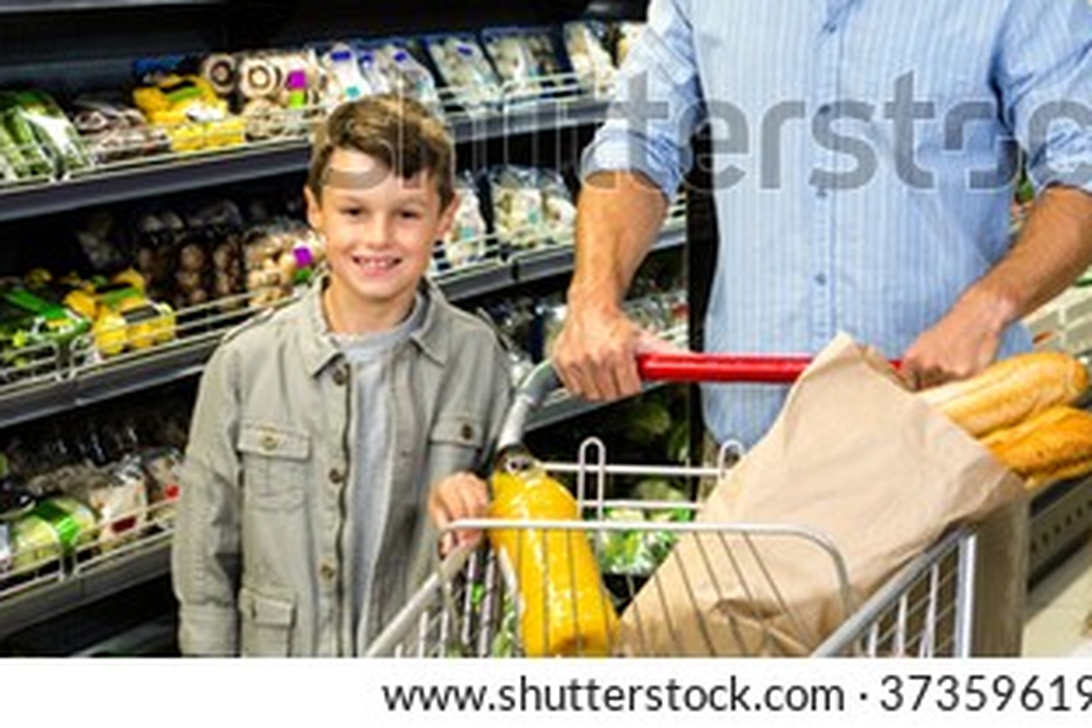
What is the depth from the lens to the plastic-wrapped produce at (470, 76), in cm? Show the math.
Edge pixels: (447, 34), (484, 108)
Physical size parallel to the image plane ≈ 16.3 cm
Size in pixels = √((484 - 447)² + (108 - 34)²) = 83 px
Focal length ≈ 2400 px
Distance = focal length · physical size / size in pixels = 2400 · 16.3 / 83 = 471.3 cm
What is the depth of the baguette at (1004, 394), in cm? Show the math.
Edge pixels: (942, 415), (1083, 364)
Physical size parallel to the image plane ≈ 13.7 cm
Size in pixels = √((1083 - 942)² + (415 - 364)²) = 150 px
Distance = focal length · physical size / size in pixels = 2400 · 13.7 / 150 = 219.2 cm
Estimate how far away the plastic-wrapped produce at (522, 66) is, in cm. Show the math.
Edge pixels: (482, 32), (574, 85)
Physical size parallel to the image plane ≈ 21.8 cm
Size in pixels = √((574 - 482)² + (85 - 32)²) = 106 px
Distance = focal length · physical size / size in pixels = 2400 · 21.8 / 106 = 493.6 cm
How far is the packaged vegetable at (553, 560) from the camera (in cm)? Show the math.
Edge pixels: (519, 461), (577, 656)
Physical size parallel to the image plane ≈ 17.1 cm
Size in pixels = √((577 - 519)² + (656 - 461)²) = 203 px
Distance = focal length · physical size / size in pixels = 2400 · 17.1 / 203 = 202.2 cm
